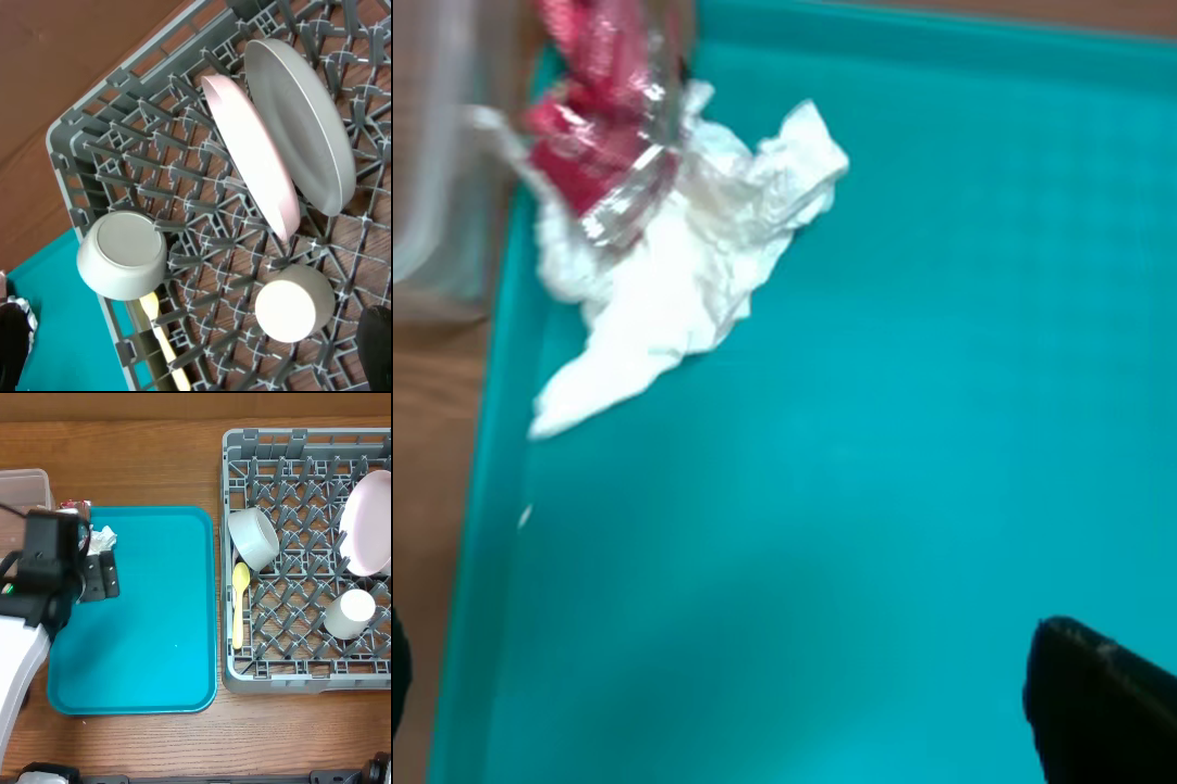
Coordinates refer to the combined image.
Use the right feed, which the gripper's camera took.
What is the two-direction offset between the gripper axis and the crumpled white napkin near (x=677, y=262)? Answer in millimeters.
left 14 mm and up 6 mm
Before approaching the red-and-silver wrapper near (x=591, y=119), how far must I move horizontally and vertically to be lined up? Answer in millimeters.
left 41 mm and up 52 mm
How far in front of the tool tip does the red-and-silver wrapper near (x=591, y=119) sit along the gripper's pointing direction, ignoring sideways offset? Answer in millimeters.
about 173 mm
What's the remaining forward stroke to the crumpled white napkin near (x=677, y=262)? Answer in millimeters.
about 166 mm
